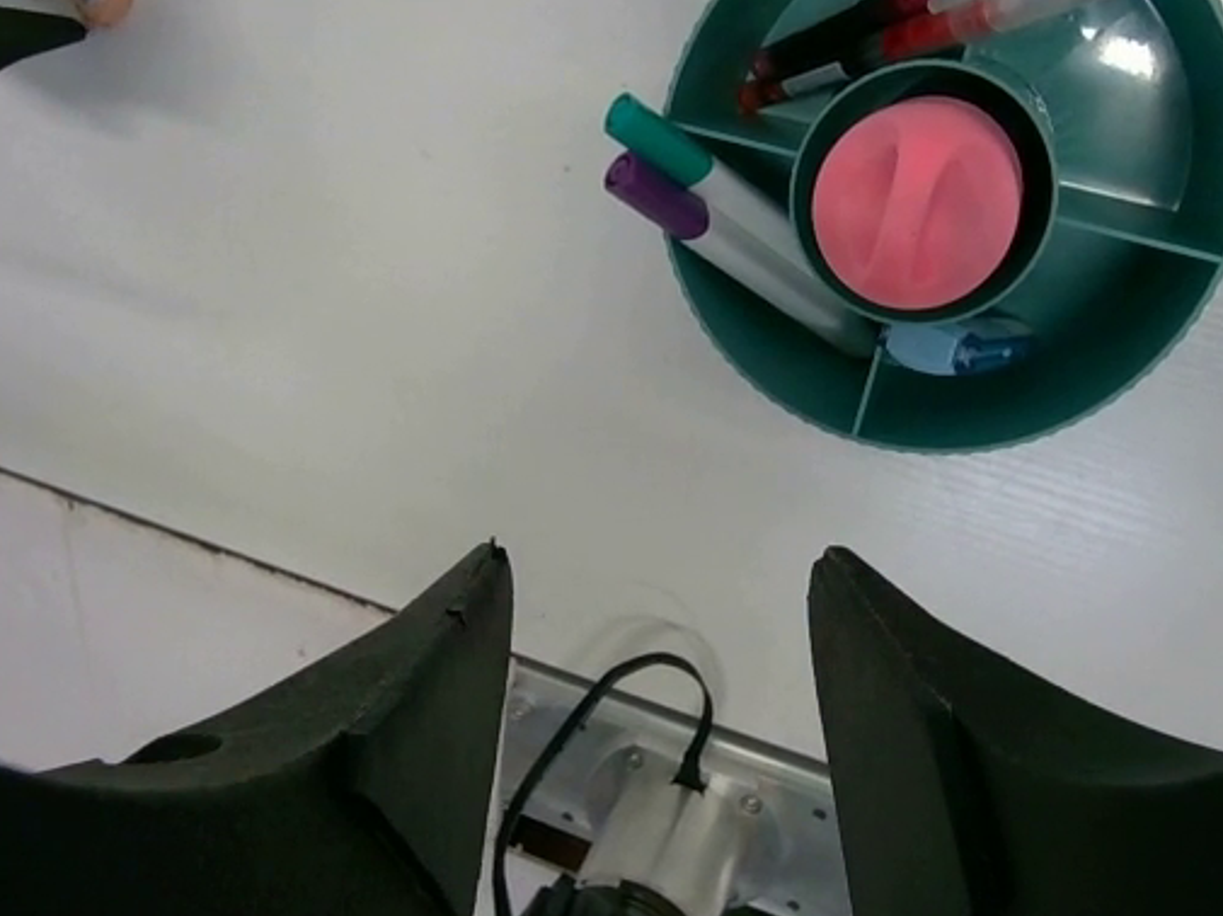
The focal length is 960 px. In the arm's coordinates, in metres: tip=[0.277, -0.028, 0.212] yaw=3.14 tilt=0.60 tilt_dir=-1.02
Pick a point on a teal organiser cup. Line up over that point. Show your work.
Teal organiser cup: at (1132, 81)
Spot straight below the gripper: (846, 320)
Offset right in the picture ≈ 0.076 m
Offset up in the picture ≈ 0.071 m
Picture right, in the arm's axes = (cos(yaw), sin(yaw)) = (cos(3.14), sin(3.14)) = (-1.000, 0.002)
Picture up, in the arm's axes = (-sin(yaw), cos(yaw)) = (-0.002, -1.000)
Move = offset right · picture right + offset up · picture up = 0.076 · (-1.000, 0.002) + 0.071 · (-0.002, -1.000) = (-0.076, -0.071) m
New position = tip + move = (0.277, -0.028) + (-0.076, -0.071) = (0.201, -0.099) m
Length of the move = √((-0.076)² + (-0.071)²) = 0.104 m
Already lined up (within 0.02 m)? 0.104 ≥ 0.02, so no
